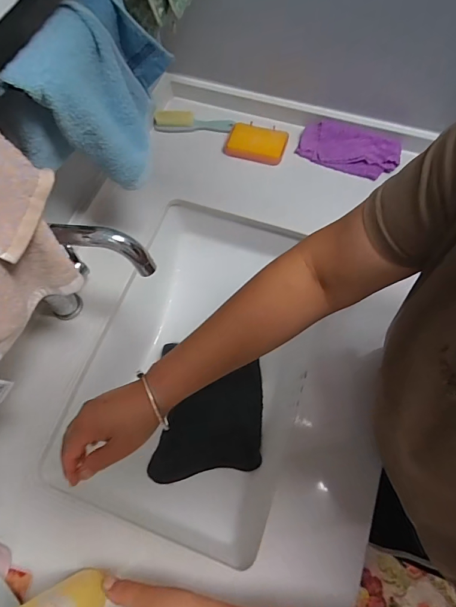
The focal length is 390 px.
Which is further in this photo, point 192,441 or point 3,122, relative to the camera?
point 192,441

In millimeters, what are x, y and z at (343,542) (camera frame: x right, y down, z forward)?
(145, 300, 486)

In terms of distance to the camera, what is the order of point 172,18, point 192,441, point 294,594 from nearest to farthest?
1. point 294,594
2. point 172,18
3. point 192,441

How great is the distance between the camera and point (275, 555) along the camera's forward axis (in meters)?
0.493

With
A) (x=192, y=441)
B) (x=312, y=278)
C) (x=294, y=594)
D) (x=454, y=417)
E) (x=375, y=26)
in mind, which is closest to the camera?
(x=454, y=417)

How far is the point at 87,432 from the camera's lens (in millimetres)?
391

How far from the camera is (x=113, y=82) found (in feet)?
1.474

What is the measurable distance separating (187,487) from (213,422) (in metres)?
0.115

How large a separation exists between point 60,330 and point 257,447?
0.386 metres

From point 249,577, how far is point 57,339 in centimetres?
44.4

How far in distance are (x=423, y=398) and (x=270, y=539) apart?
0.299 m

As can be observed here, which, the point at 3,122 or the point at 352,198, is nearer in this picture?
the point at 3,122

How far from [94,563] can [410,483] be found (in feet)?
1.368

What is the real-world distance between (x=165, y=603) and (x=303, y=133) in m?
0.754

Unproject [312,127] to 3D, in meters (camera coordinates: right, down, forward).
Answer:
(0.163, -0.343, 0.753)

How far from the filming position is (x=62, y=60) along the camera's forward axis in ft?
1.289

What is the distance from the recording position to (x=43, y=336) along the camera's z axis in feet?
2.060

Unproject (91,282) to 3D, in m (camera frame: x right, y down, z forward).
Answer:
(-0.224, -0.034, 0.634)

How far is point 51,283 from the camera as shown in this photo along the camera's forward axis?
0.427 metres

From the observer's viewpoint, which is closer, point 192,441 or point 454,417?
point 454,417

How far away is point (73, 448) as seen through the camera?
0.390m

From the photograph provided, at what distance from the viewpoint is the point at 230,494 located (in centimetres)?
61.8

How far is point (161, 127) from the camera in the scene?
2.523ft
